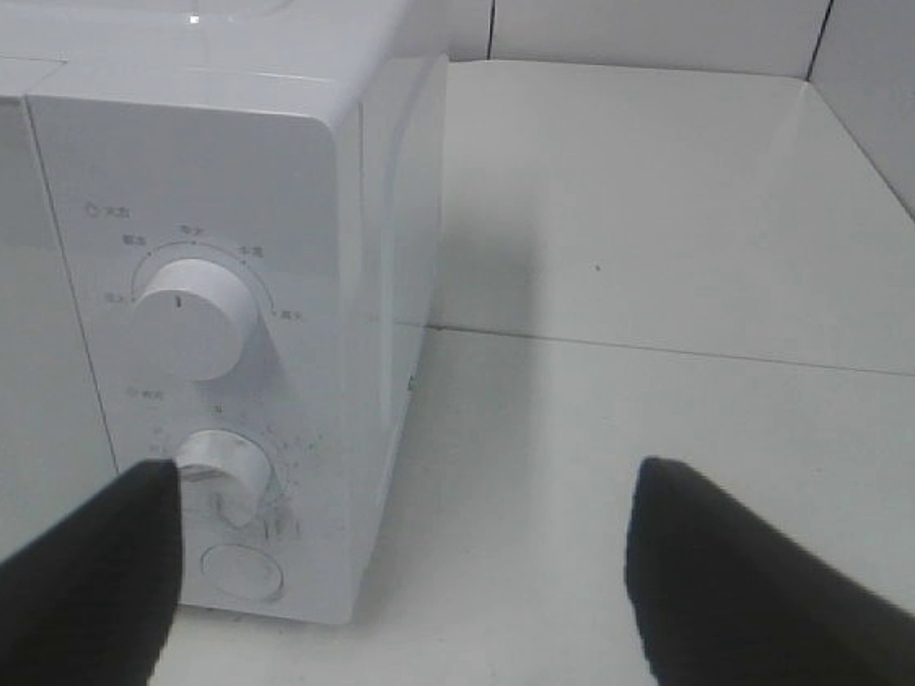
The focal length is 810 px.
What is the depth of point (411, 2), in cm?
34.1
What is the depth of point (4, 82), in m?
0.246
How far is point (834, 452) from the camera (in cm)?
47.9
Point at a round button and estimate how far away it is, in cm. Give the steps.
Position in the image: (240, 569)
Endpoints: (202, 573), (280, 573)
Span in pixels = 280 - 202 = 78 px
True span ≈ 3.5 cm
Distance from the camera = focal length × true span / span in pixels = 810 × 3.5 / 78 = 36.3 cm
